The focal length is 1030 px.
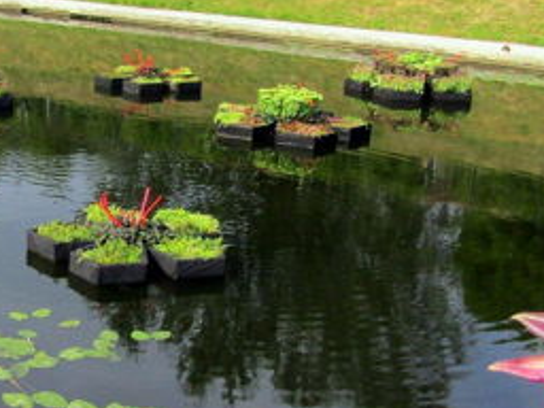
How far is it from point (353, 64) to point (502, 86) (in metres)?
3.55

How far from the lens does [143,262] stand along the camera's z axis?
11631 millimetres

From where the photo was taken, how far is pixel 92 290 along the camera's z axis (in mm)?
11370

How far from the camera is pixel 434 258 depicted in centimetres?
1334

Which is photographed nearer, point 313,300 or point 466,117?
point 313,300

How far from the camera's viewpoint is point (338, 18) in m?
31.0

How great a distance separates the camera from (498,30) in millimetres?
29327

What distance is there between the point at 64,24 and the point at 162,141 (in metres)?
13.1

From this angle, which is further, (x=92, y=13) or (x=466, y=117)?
(x=92, y=13)

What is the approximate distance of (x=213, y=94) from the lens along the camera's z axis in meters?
21.3

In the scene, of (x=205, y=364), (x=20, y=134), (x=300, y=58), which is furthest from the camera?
(x=300, y=58)

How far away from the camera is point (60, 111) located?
19249 millimetres

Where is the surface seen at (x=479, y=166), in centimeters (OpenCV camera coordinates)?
(339, -63, 1755)

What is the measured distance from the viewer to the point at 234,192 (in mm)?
15232

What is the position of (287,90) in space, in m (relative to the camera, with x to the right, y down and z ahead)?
(0.27, -2.01, 18.18)

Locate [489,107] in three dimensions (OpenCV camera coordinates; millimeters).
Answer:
(4439, -2012, 21773)

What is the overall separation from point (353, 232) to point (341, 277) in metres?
1.68

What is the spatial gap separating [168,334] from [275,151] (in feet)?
24.9

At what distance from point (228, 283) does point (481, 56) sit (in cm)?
1664

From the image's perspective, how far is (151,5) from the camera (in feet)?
107

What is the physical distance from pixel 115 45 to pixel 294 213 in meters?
13.1

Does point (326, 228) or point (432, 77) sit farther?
point (432, 77)

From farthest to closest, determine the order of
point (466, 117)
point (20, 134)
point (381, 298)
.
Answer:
point (466, 117) > point (20, 134) > point (381, 298)
